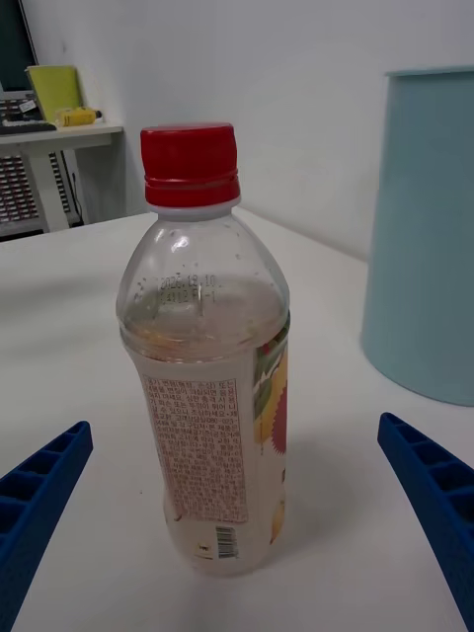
> For my lab report, what is the width of the bottle seen at (207,375)? Give it in cm.
approximately 6.0 cm
> what is distance of the bottle seen at (207,375) to the camera
Give it in cm.
approximately 13.2 cm
